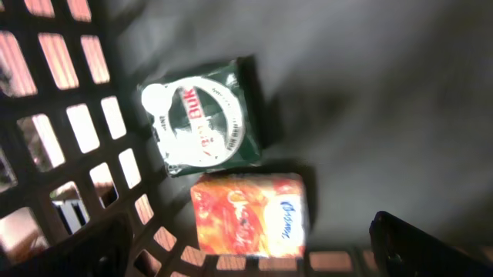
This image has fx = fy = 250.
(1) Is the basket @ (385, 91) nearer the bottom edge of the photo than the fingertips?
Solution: No
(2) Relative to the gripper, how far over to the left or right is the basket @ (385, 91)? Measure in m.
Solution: Right by 0.084 m
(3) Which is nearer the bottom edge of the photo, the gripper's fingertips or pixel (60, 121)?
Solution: The gripper's fingertips
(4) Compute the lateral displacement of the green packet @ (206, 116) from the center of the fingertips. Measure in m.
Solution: Left by 0.025 m
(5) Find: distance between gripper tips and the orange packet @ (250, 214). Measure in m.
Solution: 0.070 m
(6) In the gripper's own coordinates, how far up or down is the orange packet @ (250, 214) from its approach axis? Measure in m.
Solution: Down by 0.044 m
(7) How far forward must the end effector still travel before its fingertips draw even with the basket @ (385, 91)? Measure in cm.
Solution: 7.9 cm
